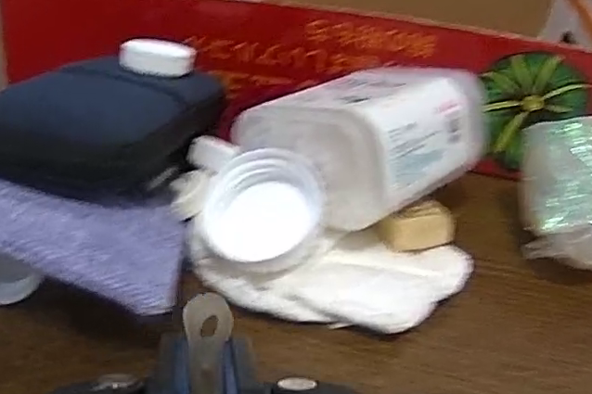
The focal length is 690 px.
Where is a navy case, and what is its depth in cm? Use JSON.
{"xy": [91, 128], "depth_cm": 22.3}
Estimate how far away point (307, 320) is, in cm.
21.8
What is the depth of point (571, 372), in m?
0.195
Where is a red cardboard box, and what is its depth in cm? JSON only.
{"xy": [318, 31], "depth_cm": 31.1}
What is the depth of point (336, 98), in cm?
24.0
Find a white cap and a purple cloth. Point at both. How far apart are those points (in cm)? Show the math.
White cap: pixel (153, 57), depth ≈ 28.9 cm
Purple cloth: pixel (117, 249), depth ≈ 20.3 cm
Difference across the image ≈ 7.4 cm
Depth difference = 28.9 − 20.3 = 8.6 cm
Distance = √(difference across the image² + depth difference²) = √(7.4² + 8.6²) = 11.3 cm
